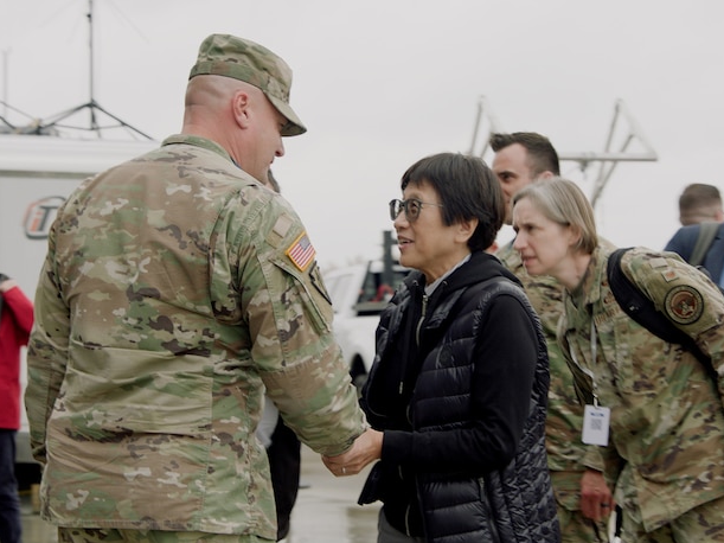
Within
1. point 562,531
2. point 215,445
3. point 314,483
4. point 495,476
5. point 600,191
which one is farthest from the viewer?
point 600,191

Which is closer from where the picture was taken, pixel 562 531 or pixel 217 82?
pixel 217 82

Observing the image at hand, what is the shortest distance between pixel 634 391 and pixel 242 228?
146 cm

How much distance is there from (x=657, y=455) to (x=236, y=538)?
145 centimetres

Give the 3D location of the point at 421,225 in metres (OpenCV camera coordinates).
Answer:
(0.17, -0.13, 3.13)

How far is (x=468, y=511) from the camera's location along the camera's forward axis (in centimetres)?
288

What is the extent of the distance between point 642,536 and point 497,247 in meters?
1.49

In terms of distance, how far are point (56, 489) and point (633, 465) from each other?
1775 millimetres

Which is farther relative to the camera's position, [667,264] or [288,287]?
[667,264]

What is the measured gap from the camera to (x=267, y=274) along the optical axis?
2459 mm

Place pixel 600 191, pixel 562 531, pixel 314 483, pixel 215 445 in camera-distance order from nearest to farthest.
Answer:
1. pixel 215 445
2. pixel 562 531
3. pixel 314 483
4. pixel 600 191

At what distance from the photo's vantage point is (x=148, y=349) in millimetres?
2468

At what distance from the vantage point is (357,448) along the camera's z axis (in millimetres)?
2781

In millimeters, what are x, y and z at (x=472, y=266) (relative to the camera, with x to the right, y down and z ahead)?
(312, -15, 3087)

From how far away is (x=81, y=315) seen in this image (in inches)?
100

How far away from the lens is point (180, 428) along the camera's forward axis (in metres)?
2.43

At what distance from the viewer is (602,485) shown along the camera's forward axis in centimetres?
381

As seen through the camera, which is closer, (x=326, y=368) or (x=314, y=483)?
(x=326, y=368)

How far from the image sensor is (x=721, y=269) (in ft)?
13.7

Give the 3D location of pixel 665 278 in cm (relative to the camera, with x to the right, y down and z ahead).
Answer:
(89, 2, 320)

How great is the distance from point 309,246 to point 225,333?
286mm

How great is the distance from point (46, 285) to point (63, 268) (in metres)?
0.16

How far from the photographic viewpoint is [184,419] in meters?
2.44
